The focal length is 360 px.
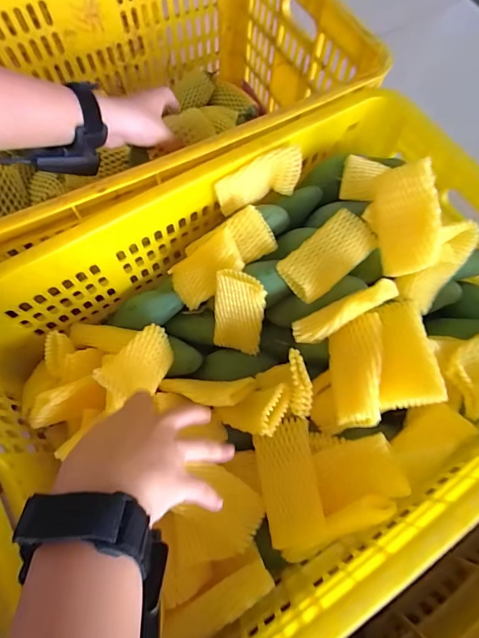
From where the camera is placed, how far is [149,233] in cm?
41.8

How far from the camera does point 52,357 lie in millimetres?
412

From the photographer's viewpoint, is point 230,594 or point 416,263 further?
point 416,263

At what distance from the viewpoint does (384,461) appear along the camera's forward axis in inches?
12.67

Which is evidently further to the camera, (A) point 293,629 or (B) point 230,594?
(B) point 230,594

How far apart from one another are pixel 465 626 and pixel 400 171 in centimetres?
44.7

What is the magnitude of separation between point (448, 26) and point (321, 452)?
1.400m

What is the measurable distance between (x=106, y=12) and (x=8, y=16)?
0.146 metres

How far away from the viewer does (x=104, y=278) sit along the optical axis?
0.441 m

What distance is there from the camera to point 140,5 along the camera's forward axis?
2.010 feet

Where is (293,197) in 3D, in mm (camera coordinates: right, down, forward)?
(69, -155, 457)

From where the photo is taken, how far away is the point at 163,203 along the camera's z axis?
388 mm

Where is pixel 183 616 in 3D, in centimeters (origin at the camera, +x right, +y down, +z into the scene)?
(-4.9, 26.2, 31.3)

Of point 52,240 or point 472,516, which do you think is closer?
point 472,516

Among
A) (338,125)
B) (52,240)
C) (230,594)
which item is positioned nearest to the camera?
(230,594)

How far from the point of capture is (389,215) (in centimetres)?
37.5

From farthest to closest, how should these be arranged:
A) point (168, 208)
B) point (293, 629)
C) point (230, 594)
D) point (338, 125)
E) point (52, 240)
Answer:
point (338, 125), point (168, 208), point (52, 240), point (230, 594), point (293, 629)

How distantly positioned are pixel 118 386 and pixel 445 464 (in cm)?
33.9

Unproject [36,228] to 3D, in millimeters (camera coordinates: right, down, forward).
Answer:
(-223, -99, 393)

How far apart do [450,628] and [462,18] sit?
147.4cm

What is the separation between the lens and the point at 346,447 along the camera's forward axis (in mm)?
346

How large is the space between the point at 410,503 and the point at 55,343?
0.414 m

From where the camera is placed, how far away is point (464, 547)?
434 mm
